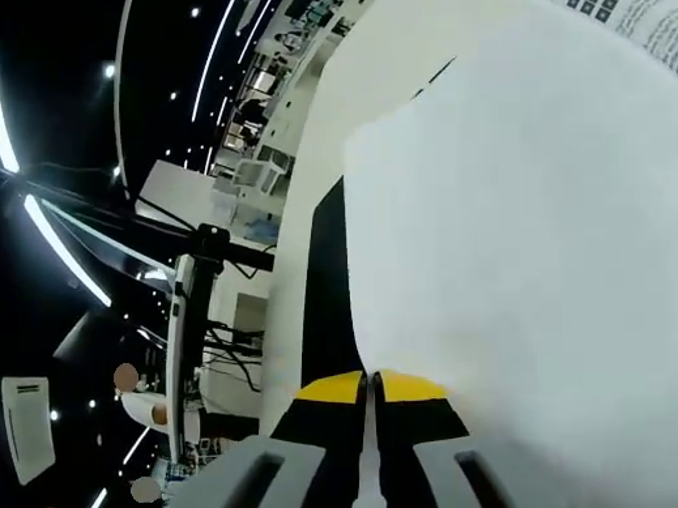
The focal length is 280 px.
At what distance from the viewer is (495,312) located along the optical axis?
8.5 cm

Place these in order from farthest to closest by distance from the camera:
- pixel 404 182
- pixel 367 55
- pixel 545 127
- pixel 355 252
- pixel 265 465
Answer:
1. pixel 367 55
2. pixel 355 252
3. pixel 404 182
4. pixel 545 127
5. pixel 265 465

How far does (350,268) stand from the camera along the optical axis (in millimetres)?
192

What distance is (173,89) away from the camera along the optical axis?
3.285 metres

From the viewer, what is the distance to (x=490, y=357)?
0.265ft

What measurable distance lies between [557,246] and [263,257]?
48.9 centimetres

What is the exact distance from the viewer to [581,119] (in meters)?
0.061

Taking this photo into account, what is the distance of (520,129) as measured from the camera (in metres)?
0.089

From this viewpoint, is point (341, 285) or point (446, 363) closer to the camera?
point (446, 363)

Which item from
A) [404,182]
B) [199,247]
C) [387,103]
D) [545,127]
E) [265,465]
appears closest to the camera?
[265,465]

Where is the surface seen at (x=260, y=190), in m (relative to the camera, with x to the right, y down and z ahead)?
(-0.911, -0.733, 3.041)

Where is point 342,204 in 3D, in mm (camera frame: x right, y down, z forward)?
(3, -45, 246)

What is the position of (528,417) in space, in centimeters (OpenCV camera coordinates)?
(5.7, 5.1, 5.9)

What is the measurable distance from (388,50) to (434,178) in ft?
0.857

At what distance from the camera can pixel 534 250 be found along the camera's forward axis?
0.076m

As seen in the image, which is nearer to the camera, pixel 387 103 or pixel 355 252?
pixel 355 252

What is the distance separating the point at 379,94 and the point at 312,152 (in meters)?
0.195

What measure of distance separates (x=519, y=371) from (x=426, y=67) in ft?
0.736

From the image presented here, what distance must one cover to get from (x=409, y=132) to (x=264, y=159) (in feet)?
9.658

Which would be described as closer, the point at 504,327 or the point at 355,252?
the point at 504,327

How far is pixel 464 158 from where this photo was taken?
11.9 cm

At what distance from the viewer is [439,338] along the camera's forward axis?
0.349ft

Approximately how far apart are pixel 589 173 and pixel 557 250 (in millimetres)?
29
